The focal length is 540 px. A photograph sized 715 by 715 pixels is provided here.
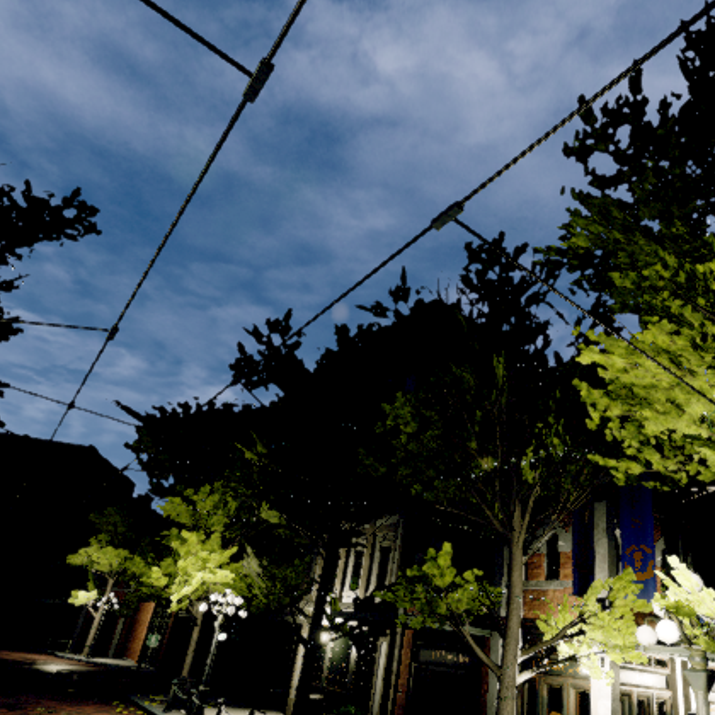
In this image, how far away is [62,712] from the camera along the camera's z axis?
50.7 ft

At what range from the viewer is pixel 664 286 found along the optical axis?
5930 mm

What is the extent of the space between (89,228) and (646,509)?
2179 cm

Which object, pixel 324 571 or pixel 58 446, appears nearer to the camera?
pixel 324 571

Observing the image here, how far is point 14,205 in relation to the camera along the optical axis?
898 inches

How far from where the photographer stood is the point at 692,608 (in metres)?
5.35

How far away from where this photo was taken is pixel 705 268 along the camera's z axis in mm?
4600

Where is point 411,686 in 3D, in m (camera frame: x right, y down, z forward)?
(1.56, 9.27, 14.49)

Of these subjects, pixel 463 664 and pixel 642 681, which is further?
pixel 463 664

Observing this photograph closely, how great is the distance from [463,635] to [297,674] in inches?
490

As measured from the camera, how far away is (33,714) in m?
14.7

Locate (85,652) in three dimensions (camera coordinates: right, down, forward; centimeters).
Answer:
(-1655, 1854, 3486)

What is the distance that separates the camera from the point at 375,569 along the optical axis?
57.3ft

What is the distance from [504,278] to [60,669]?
92.2ft

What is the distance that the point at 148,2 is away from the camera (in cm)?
278

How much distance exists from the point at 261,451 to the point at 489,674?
842 centimetres

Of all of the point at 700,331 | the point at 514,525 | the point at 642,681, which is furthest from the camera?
the point at 642,681

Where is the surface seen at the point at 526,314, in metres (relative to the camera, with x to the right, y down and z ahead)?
(3.45, -0.83, 10.66)

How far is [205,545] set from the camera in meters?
18.6

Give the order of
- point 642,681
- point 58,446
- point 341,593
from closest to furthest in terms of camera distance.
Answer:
1. point 642,681
2. point 341,593
3. point 58,446

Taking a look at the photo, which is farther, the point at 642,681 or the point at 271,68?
the point at 642,681

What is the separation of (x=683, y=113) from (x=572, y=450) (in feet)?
18.7

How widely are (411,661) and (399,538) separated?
3524 mm
